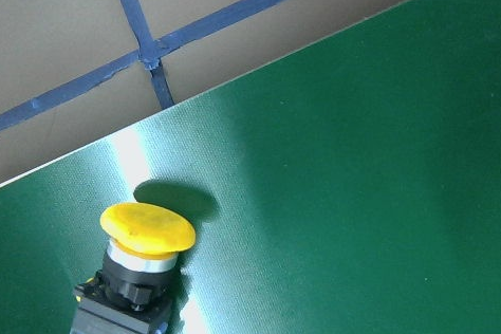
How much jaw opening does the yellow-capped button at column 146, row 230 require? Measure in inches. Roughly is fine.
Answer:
1
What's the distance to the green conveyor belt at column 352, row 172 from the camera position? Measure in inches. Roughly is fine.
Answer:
8
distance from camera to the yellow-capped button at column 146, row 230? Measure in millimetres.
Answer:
202
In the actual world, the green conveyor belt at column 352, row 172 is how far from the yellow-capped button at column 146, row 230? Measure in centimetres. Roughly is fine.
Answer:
9
